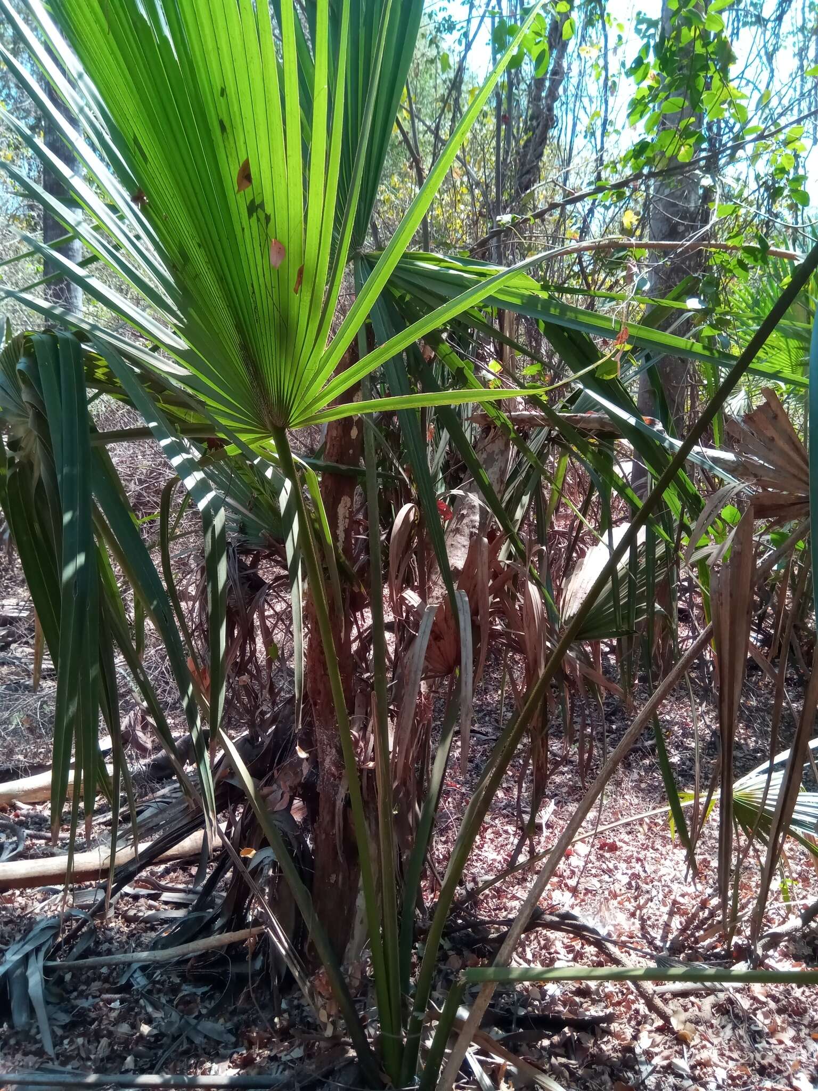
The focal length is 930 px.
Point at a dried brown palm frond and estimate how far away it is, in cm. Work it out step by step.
Position in the image: (730, 671)
Opposite edges: (726, 926), (750, 507)
Span in pixels = √((750 - 726)² + (926 - 507)²) = 420 px
Real span ≈ 65.7 cm
Distance = focal length · real span / span in pixels = 930 · 65.7 / 420 = 145.5 cm
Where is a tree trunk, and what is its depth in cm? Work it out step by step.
Position in the image: (317, 690)
Opposite edges: (339, 956), (352, 349)
Span in pixels = √((352 - 339)² + (956 - 349)²) = 607 px
Real span ≈ 148.4 cm
Distance = focal length · real span / span in pixels = 930 · 148.4 / 607 = 227.4 cm
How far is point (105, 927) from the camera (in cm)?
259.4
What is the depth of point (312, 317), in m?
1.49
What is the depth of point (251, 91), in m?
1.34
